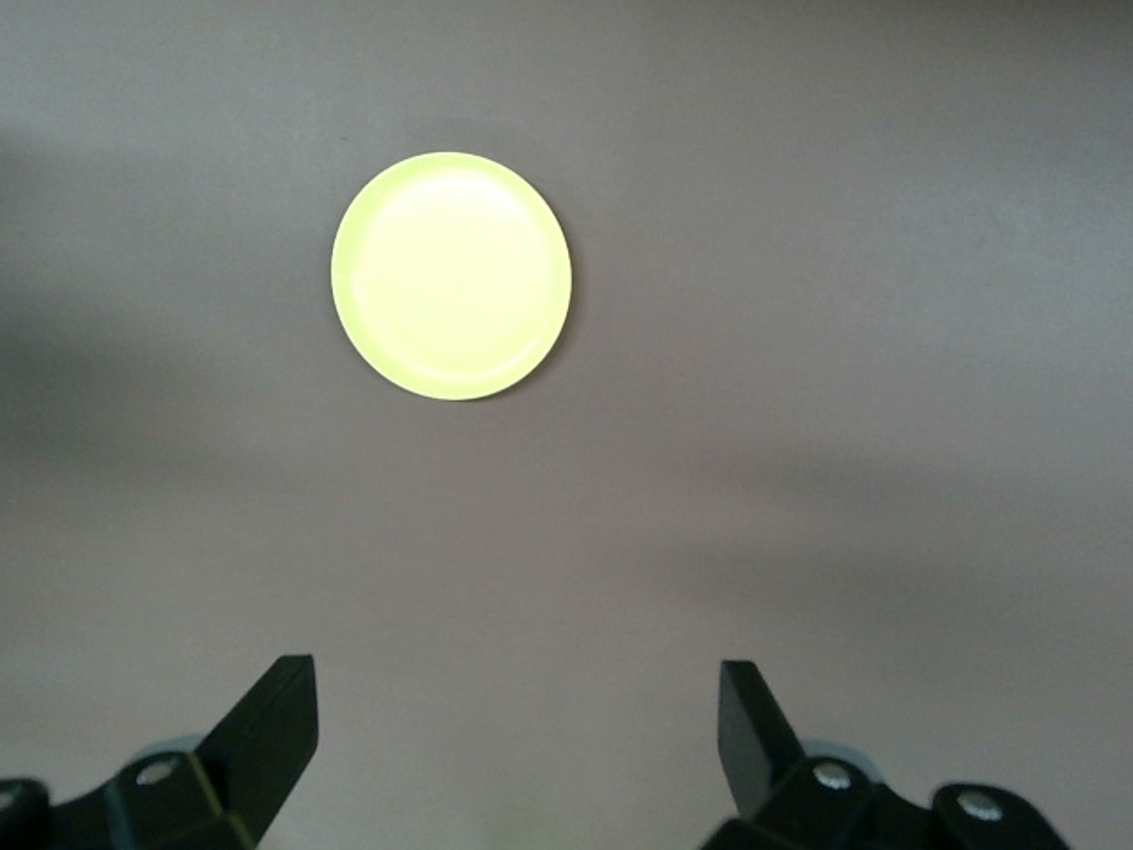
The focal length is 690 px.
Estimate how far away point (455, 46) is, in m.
0.497
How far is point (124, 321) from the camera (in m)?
0.552
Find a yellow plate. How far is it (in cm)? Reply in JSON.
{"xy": [450, 264], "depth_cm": 52.2}
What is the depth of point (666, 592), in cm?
57.0
